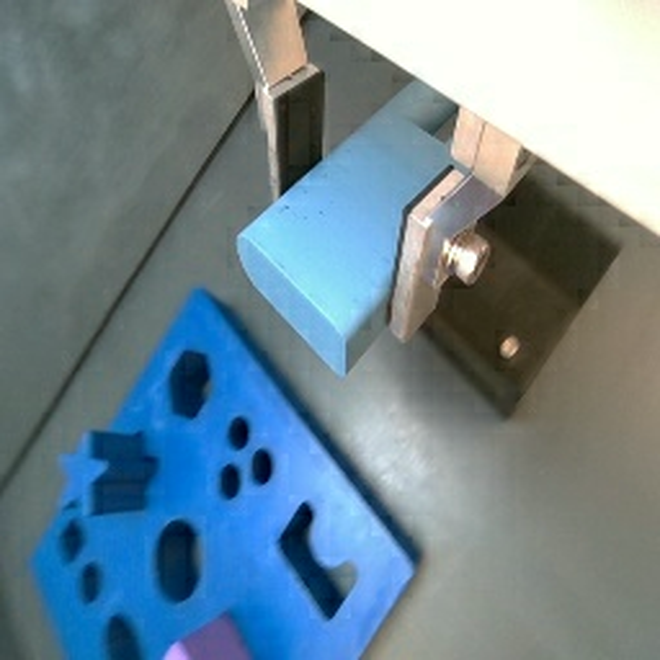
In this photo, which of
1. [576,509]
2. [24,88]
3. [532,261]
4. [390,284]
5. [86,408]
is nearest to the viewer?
[390,284]

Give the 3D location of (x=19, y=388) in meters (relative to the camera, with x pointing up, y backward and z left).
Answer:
(-0.042, -0.407, 0.309)

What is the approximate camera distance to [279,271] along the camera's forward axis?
0.446ft

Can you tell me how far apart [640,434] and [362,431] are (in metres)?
0.18

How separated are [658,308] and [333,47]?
0.32 m

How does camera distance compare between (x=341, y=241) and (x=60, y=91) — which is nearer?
(x=341, y=241)

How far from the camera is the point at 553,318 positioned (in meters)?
0.28

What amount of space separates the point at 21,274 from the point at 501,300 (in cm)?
42.9

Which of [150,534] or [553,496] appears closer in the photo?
[553,496]

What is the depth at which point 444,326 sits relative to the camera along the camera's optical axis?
253mm

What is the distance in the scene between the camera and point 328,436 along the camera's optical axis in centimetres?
31.5

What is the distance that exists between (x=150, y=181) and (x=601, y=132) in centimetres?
40.8

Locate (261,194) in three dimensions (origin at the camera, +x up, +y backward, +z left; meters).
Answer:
(0.099, -0.387, 0.058)

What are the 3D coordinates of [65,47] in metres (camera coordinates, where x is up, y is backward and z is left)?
(0.188, -0.352, 0.226)

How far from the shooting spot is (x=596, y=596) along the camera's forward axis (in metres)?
0.25

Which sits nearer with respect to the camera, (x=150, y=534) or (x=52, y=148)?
(x=150, y=534)

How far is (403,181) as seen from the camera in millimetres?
152

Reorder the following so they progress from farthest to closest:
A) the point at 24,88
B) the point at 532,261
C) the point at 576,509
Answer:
the point at 24,88 > the point at 532,261 > the point at 576,509

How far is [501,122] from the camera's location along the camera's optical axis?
7.1cm

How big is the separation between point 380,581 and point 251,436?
11.3 cm

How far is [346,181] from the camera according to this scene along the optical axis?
15.3cm

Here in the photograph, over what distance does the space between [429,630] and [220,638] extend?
140 millimetres

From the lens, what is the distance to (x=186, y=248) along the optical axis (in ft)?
1.33
